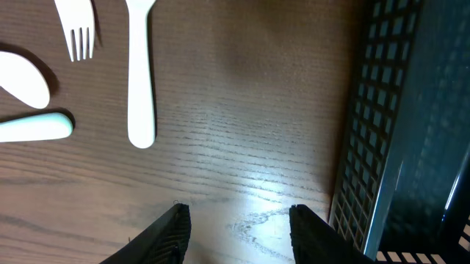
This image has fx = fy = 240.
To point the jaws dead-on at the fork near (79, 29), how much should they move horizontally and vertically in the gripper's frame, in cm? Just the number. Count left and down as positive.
11.6, -6.4
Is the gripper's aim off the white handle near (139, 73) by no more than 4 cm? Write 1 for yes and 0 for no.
0
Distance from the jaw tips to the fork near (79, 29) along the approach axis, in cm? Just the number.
11.9
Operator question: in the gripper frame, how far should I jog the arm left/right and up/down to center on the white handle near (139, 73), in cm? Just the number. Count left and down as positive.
7.3, -3.3
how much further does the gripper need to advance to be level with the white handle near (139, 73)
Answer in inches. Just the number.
4.4
